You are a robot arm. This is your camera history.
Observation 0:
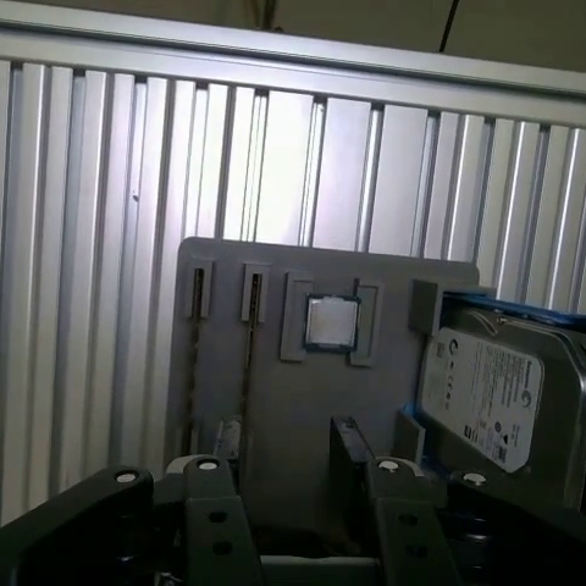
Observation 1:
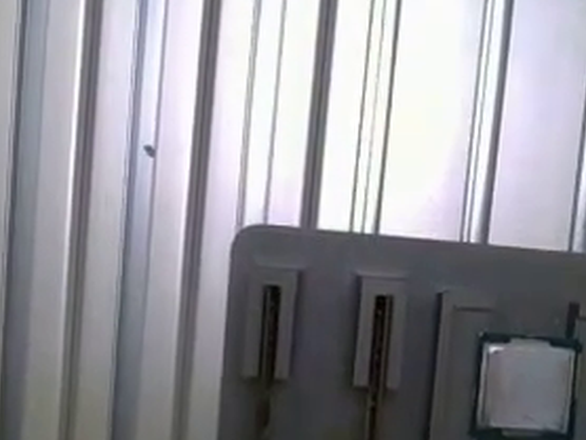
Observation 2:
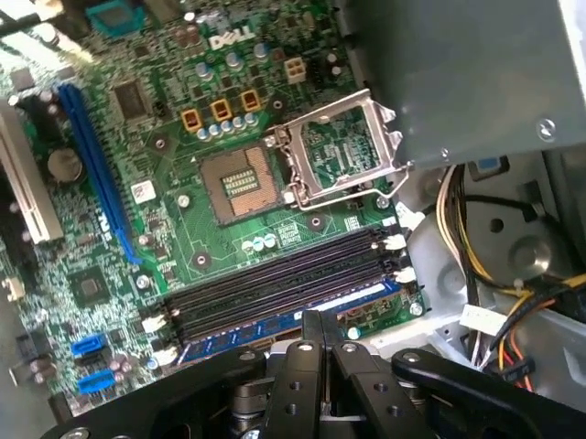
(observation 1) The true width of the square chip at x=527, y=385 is 34 millimetres.
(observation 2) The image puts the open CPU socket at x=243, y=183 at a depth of 221 millimetres.
